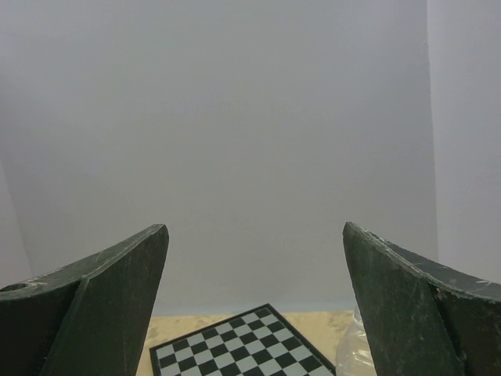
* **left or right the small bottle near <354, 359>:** right
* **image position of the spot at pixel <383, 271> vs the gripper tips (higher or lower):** lower
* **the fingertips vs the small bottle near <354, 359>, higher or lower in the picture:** higher
